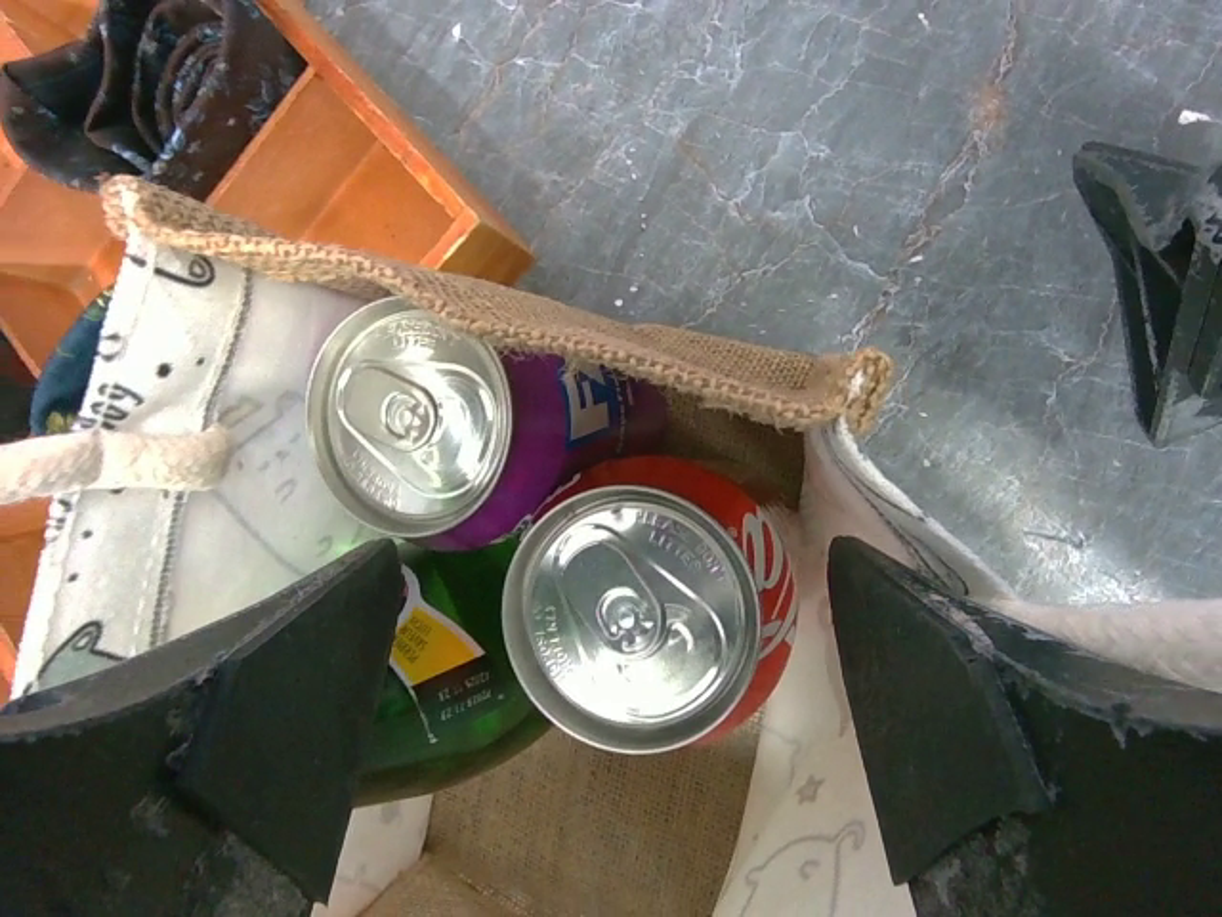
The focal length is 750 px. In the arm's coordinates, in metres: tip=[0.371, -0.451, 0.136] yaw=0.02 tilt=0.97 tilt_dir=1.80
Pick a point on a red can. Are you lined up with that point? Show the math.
Red can: at (642, 520)
Going straight down, the gripper lands at: (613, 552)
Gap right in the image: about 0.006 m
Gap up in the image: about 0.007 m
Image right, in the arm's axes = (cos(yaw), sin(yaw)) = (cos(0.02), sin(0.02)) = (1.000, 0.020)
Image up, in the arm's axes = (-sin(yaw), cos(yaw)) = (-0.020, 1.000)
Move = gap right * image right + gap up * image up = 0.006 * (1.000, 0.020) + 0.007 * (-0.020, 1.000) = (0.006, 0.007) m
Target = tip + move = (0.371, -0.451) + (0.006, 0.007) = (0.377, -0.444) m
Distance to move = sqrt(0.006^2 + 0.007^2) = 0.009 m
Lined up (within 0.02 m)? 0.009 < 0.02, so yes
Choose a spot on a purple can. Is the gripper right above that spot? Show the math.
Purple can: at (443, 438)
Going straight down, the gripper lands at: (613, 552)
Gap right in the image: about -0.040 m
Gap up in the image: about 0.025 m
Image right, in the arm's axes = (cos(yaw), sin(yaw)) = (cos(0.02), sin(0.02)) = (1.000, 0.020)
Image up, in the arm's axes = (-sin(yaw), cos(yaw)) = (-0.020, 1.000)
Move = gap right * image right + gap up * image up = -0.040 * (1.000, 0.020) + 0.025 * (-0.020, 1.000) = (-0.041, 0.024) m
Target = tip + move = (0.371, -0.451) + (-0.041, 0.024) = (0.330, -0.427) m
Distance to move = sqrt((-0.041)^2 + 0.024^2) = 0.048 m
Lined up (within 0.02 m)? 0.048 >= 0.02, so no
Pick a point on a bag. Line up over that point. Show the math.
Bag: at (222, 511)
Going straight down, the gripper lands at: (613, 552)
Gap right in the image: about -0.091 m
Gap up in the image: about 0.009 m
Image right, in the arm's axes = (cos(yaw), sin(yaw)) = (cos(0.02), sin(0.02)) = (1.000, 0.020)
Image up, in the arm's axes = (-sin(yaw), cos(yaw)) = (-0.020, 1.000)
Move = gap right * image right + gap up * image up = -0.091 * (1.000, 0.020) + 0.009 * (-0.020, 1.000) = (-0.091, 0.007) m
Target = tip + move = (0.371, -0.451) + (-0.091, 0.007) = (0.280, -0.444) m
Distance to move = sqrt((-0.091)^2 + 0.007^2) = 0.091 m
Already lined up (within 0.02 m)? 0.091 >= 0.02, so no
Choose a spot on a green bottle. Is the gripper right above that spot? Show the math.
Green bottle: at (455, 715)
Going straight down, the gripper lands at: (613, 552)
Gap right in the image: about -0.041 m
Gap up in the image: about -0.038 m
Image right, in the arm's axes = (cos(yaw), sin(yaw)) = (cos(0.02), sin(0.02)) = (1.000, 0.020)
Image up, in the arm's axes = (-sin(yaw), cos(yaw)) = (-0.020, 1.000)
Move = gap right * image right + gap up * image up = -0.041 * (1.000, 0.020) + (-0.038) * (-0.020, 1.000) = (-0.040, -0.039) m
Target = tip + move = (0.371, -0.451) + (-0.040, -0.039) = (0.331, -0.490) m
Distance to move = sqrt((-0.040)^2 + (-0.039)^2) = 0.056 m
Lined up (within 0.02 m)? 0.056 >= 0.02, so no
